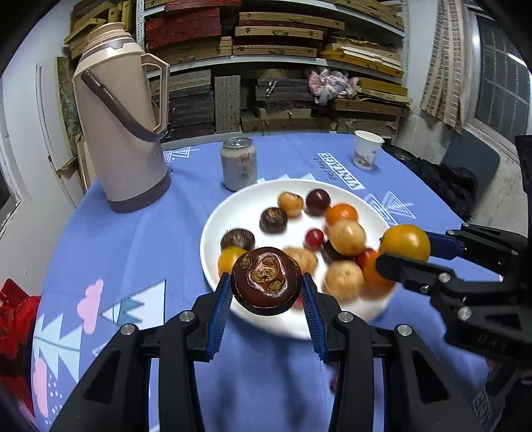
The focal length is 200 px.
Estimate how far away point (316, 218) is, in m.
0.315
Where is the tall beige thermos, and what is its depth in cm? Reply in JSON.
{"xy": [123, 116], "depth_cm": 22.8}
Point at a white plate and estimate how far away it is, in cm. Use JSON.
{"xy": [233, 213], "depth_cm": 29.8}
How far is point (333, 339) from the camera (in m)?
0.067
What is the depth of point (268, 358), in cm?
17.4
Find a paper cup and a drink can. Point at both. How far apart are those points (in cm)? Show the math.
Paper cup: at (366, 150), depth ~ 41.9 cm
Drink can: at (238, 164), depth ~ 33.8 cm
Difference across the image ~ 29.2 cm
Depth difference = 41.9 - 33.8 = 8.1 cm
Total distance = sqrt(difference across the image**2 + depth difference**2) = sqrt(29.2**2 + 8.1**2) = 30.3 cm
